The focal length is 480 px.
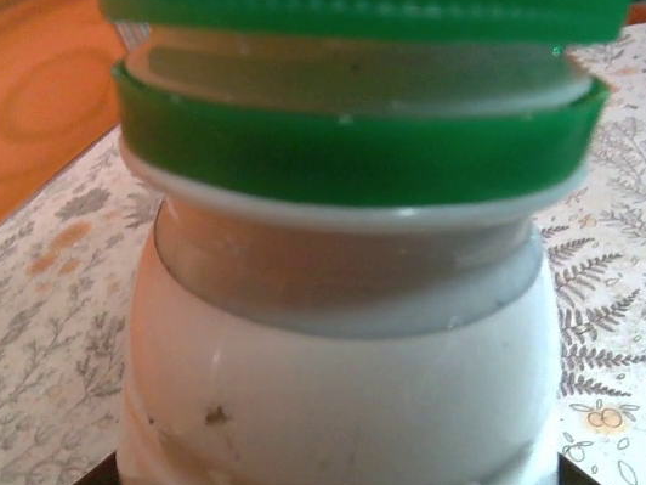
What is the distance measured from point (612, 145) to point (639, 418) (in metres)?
0.231

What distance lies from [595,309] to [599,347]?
2.5 centimetres

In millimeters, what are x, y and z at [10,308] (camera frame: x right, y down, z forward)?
(-260, 55, 390)

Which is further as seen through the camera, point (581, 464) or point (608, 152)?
point (608, 152)

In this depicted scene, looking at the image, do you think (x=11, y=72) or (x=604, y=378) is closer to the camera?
(x=604, y=378)

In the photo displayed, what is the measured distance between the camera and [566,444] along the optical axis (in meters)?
0.202

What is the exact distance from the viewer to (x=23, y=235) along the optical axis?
0.489 metres

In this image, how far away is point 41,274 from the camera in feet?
1.378

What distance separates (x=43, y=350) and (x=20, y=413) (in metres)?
0.053

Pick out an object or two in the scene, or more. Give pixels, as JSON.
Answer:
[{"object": "white bottle", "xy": [336, 416]}]

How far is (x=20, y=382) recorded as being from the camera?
1.043 ft

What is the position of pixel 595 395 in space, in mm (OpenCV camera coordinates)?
(126, 71, 215)

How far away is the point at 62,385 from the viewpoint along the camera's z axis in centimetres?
30.6

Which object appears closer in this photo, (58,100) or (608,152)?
(608,152)

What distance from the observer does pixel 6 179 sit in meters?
0.580

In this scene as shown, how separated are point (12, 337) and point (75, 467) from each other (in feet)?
0.505

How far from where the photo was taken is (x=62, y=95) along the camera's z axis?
0.653 m

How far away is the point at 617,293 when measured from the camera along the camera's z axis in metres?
0.255
